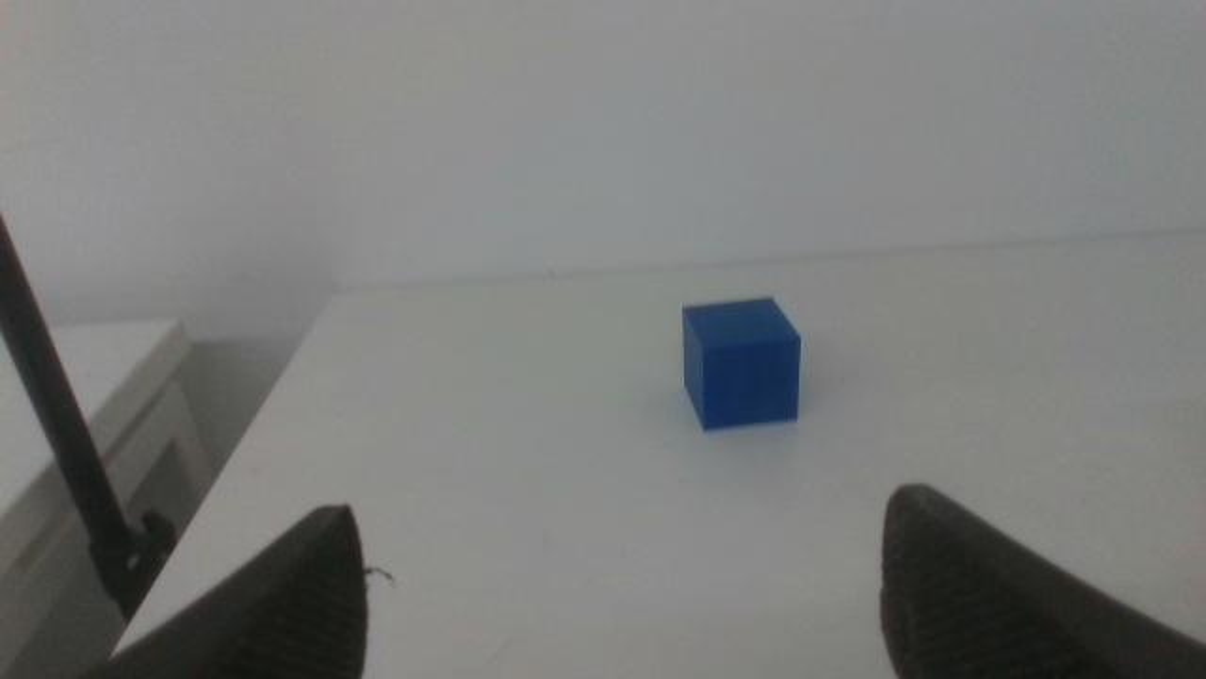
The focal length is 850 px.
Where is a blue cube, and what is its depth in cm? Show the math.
Location: (739, 332)
Opposite edges: (735, 303), (749, 423)
Size in pixels = sqrt((749 - 735)^2 + (423 - 303)^2) = 121 px
True size: about 6.4 cm
Distance from the camera = focal length * true size / size in pixels = 850 * 6.4 / 121 = 45.0 cm
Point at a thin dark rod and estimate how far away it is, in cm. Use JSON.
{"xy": [27, 336], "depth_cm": 41.2}
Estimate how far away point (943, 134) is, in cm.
60.6
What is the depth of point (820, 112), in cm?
59.9
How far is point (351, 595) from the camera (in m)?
0.111
